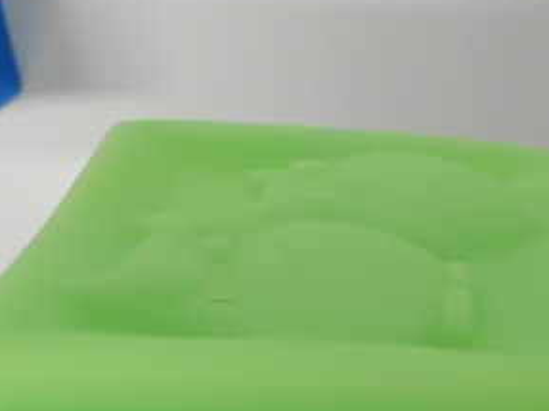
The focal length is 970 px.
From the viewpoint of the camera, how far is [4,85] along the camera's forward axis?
0.698 feet

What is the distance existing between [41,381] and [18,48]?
158 millimetres

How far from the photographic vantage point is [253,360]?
0.239ft

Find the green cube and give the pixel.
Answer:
(335, 337)

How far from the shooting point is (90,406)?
0.07m

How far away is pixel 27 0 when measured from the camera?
0.701ft

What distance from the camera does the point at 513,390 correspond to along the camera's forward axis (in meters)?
0.07

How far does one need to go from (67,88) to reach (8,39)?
0.054 ft

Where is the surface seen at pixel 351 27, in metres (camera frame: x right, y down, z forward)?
(0.017, -0.039, 0.210)

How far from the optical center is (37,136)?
0.22 metres

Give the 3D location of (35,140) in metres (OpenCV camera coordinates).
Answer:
(-0.054, -0.015, 0.225)

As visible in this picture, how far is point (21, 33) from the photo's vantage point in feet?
0.71

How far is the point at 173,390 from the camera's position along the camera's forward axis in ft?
0.24
